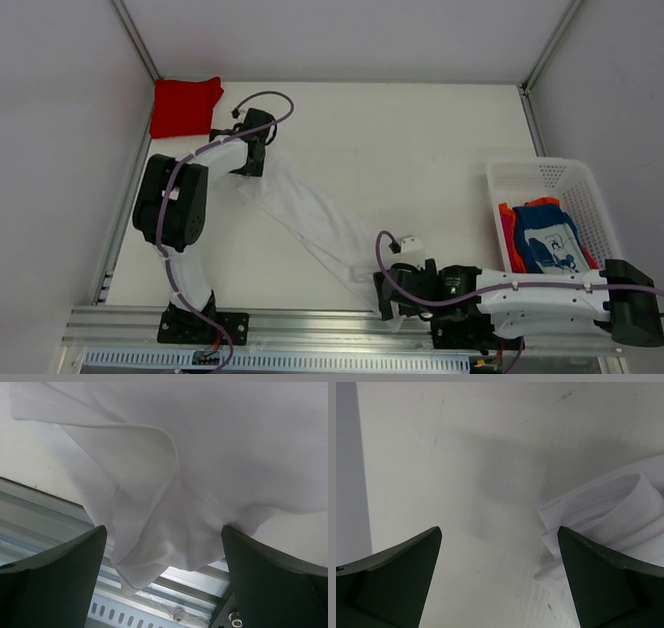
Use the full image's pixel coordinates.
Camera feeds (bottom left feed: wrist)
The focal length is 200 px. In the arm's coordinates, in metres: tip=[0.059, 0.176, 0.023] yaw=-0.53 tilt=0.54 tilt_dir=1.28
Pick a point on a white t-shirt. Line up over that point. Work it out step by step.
White t-shirt: at (169, 480)
Where the gripper would land: (164, 526)
Error right in the image ≈ 0.003 m
Error up in the image ≈ 0.036 m
Image right, in the arm's axes = (cos(yaw), sin(yaw)) = (cos(-0.53), sin(-0.53)) = (0.863, -0.506)
Image up, in the arm's axes = (-sin(yaw), cos(yaw)) = (0.506, 0.863)
Move = error right · image right + error up · image up = 0.003 · (0.863, -0.506) + 0.036 · (0.506, 0.863) = (0.021, 0.030) m
Target = tip + move = (0.059, 0.176) + (0.021, 0.030) = (0.080, 0.206) m
Distance to move = √(0.021² + 0.030²) = 0.037 m
Lined up before moving (within 0.02 m)? 0.037 ≥ 0.02, so no
